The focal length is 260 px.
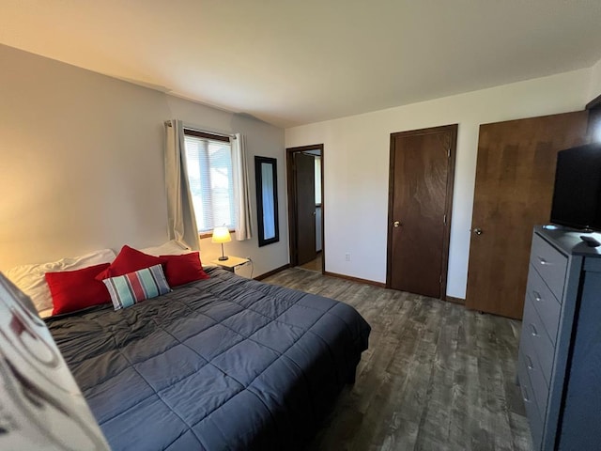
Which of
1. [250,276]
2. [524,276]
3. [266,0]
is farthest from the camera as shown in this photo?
[250,276]

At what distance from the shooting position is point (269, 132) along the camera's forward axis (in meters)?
3.87

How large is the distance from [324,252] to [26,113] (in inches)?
137

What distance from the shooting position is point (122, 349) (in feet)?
4.46

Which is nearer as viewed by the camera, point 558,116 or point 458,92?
point 558,116

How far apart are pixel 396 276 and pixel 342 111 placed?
2275 mm

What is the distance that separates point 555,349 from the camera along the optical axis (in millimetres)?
1143

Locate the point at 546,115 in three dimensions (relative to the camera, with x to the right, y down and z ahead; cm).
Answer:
(229, -103, 238)

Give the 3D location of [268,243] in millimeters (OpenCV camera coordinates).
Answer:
(-505, 286, 3980)

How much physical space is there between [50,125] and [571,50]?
3985 millimetres

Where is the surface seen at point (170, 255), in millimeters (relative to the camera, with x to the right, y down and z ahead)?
(-1248, 284, 2449)

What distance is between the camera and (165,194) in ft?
8.80

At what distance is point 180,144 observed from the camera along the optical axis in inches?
104

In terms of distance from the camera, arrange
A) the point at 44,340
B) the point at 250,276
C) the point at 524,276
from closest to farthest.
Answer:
the point at 44,340 → the point at 524,276 → the point at 250,276

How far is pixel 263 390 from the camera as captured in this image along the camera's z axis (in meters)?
1.08

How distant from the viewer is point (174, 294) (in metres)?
2.02

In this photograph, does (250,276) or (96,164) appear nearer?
(96,164)

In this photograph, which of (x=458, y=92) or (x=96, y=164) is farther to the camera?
(x=458, y=92)

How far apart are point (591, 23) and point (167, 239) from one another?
3689mm

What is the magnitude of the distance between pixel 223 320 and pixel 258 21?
185 centimetres

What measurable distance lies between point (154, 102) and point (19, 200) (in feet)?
4.54

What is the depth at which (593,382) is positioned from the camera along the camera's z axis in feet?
3.55

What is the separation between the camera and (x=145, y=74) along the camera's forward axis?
220 centimetres
